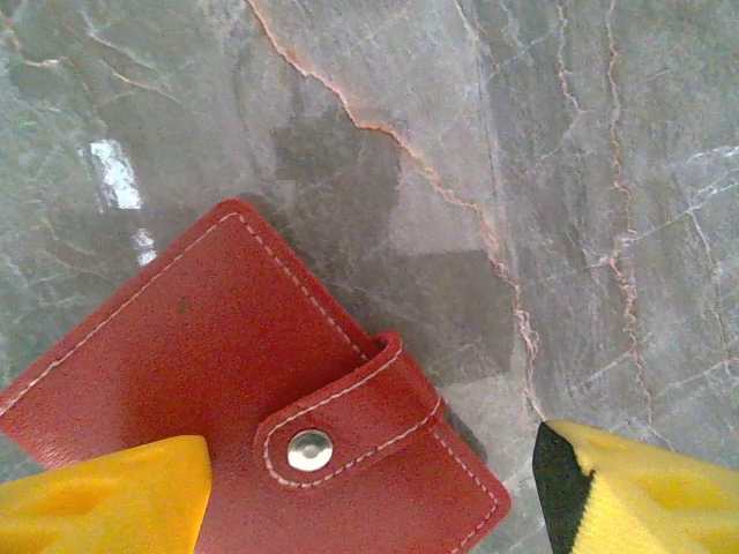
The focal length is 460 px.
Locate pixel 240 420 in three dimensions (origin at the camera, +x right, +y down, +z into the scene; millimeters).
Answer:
(-28, 32, 102)

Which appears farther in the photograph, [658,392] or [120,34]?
[658,392]

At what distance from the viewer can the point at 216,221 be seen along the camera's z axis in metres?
0.096

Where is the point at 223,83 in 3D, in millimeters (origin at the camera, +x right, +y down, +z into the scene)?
(-30, -42, 98)

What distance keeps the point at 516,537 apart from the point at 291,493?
0.071 m

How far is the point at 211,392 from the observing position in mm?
100

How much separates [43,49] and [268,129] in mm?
49

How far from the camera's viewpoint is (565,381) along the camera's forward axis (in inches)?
4.71

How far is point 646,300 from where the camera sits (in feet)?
0.378

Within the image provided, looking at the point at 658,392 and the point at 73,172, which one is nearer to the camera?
the point at 73,172

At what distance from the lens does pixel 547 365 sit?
11.8 centimetres

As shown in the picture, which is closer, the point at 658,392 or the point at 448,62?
the point at 448,62

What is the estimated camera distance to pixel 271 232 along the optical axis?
0.320ft

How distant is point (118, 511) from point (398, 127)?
0.088 metres

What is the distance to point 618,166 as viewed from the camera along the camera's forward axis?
107 millimetres

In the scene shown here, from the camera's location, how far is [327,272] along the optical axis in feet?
0.359

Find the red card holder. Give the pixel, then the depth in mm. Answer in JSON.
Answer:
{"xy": [232, 382], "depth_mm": 100}

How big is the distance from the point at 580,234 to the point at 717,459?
0.265ft
